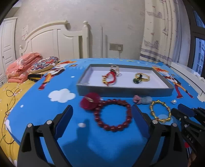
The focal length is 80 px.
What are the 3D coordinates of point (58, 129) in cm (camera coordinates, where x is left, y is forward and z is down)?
(4.5, 6.2, 4.5)

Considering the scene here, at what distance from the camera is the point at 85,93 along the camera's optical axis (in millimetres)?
197

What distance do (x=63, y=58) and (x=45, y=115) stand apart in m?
1.048

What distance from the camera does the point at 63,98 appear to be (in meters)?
0.189

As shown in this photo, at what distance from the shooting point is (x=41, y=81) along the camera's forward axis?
267 millimetres

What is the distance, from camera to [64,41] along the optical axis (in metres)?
0.859

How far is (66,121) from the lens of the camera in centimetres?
8.7

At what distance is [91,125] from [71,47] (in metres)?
1.032

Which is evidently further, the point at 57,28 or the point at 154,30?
the point at 57,28

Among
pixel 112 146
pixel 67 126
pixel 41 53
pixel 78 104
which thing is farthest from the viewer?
pixel 41 53

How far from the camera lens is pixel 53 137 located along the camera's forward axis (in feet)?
0.151

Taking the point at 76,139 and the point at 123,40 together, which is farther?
the point at 123,40

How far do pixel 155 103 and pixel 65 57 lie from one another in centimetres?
113.1

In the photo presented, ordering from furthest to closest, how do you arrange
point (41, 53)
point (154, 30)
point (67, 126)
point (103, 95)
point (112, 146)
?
1. point (41, 53)
2. point (154, 30)
3. point (103, 95)
4. point (67, 126)
5. point (112, 146)

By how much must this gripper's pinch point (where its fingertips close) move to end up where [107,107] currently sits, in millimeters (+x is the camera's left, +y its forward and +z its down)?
(-10, 38, 16)

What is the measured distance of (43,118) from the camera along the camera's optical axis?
12.9cm

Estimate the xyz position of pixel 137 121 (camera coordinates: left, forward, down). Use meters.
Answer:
(-0.045, 0.085, 0.047)

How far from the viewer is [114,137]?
10.9 centimetres

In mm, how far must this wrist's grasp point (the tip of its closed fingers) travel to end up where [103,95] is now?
65

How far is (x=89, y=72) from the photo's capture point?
299 millimetres

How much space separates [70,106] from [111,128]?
0.075 m

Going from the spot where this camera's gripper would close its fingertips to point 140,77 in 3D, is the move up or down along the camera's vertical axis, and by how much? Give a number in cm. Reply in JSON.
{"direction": "up", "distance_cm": 6.1}

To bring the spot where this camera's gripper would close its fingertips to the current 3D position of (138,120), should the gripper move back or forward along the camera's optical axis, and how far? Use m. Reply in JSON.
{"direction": "back", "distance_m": 0.046}

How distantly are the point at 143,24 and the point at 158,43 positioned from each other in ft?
1.390

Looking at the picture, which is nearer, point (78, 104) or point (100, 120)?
point (100, 120)

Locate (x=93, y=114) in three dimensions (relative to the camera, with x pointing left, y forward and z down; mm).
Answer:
(18, 152, 60)

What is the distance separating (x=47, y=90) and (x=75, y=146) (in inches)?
8.13
